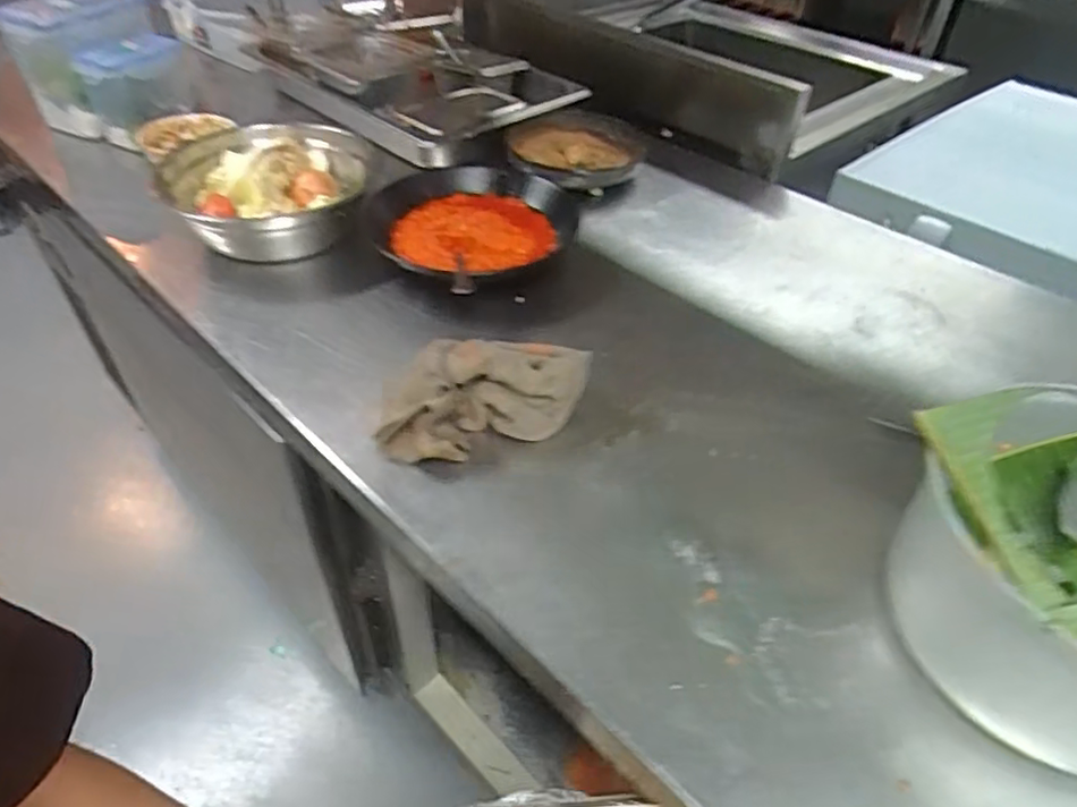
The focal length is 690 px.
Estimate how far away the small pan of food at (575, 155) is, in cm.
98.0
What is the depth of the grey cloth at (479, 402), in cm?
60.4
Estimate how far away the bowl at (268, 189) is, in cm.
84.3
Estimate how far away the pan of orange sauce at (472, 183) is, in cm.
81.2
